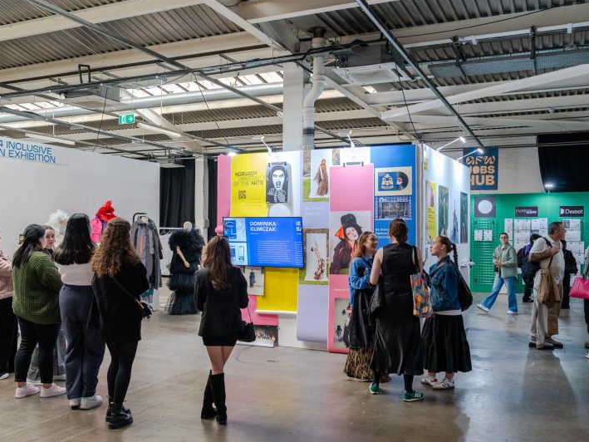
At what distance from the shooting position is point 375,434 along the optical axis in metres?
3.97

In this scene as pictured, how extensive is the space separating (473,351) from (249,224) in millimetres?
3126

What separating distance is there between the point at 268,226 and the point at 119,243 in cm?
327

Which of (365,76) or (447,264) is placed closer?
(447,264)

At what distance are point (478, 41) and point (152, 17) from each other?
3.99 metres

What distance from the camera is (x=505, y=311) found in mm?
10770

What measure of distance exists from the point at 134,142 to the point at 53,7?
1004cm

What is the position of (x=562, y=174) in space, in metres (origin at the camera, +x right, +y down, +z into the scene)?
(6.15, -1.05, 13.49)

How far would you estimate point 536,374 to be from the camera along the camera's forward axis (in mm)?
5785

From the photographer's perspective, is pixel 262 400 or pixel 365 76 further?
pixel 365 76

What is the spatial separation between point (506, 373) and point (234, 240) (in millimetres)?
3541

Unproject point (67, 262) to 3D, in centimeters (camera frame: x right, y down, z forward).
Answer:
(-172, 31, 440)

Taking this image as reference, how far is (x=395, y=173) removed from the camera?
21.9ft

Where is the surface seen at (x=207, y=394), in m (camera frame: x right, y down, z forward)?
(-0.64, 1.27, 4.24)

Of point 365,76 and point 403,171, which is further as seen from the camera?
point 365,76

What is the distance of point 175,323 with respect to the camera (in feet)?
29.3

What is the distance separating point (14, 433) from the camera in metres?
3.91

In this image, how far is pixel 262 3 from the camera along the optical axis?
6284mm

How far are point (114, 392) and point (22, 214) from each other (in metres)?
5.31

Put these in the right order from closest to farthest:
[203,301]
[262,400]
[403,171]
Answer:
[203,301], [262,400], [403,171]

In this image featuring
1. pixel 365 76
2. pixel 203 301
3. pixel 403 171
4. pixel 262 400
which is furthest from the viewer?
pixel 365 76

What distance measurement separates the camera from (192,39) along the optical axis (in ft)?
25.6

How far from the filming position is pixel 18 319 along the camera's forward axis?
4767 mm
